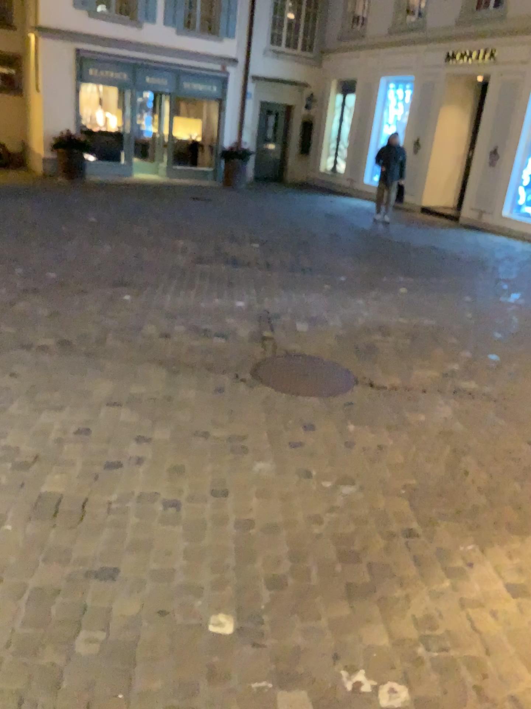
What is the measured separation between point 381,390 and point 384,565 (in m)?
1.78

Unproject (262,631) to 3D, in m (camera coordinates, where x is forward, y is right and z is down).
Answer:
(1.90, -0.01, 0.91)

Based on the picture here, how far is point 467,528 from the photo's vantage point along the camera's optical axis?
2.56m

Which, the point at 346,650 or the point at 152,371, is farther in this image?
the point at 152,371

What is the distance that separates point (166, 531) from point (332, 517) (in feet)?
2.32

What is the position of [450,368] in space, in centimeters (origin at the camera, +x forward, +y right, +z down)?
(439, 138, 16)

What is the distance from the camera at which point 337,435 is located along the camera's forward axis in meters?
3.28

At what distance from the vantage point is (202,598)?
79.4 inches

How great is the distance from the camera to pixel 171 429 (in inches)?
123

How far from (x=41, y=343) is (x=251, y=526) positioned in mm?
2369

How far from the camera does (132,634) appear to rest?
1838mm

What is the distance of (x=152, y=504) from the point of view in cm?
249

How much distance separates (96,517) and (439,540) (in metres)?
1.41

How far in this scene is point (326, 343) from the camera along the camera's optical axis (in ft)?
15.0

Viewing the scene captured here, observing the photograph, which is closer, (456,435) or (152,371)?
(456,435)

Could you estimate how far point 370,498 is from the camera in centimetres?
271

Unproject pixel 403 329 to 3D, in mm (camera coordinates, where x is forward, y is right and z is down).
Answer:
(4906, 1151, -141)

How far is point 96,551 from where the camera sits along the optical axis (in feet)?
7.15

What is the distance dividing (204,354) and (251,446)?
4.21 feet

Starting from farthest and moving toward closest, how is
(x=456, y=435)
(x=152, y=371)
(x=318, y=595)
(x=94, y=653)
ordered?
(x=152, y=371) → (x=456, y=435) → (x=318, y=595) → (x=94, y=653)

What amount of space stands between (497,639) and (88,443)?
1.95 m

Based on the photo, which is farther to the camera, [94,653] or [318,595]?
[318,595]

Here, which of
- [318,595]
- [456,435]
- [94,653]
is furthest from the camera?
[456,435]
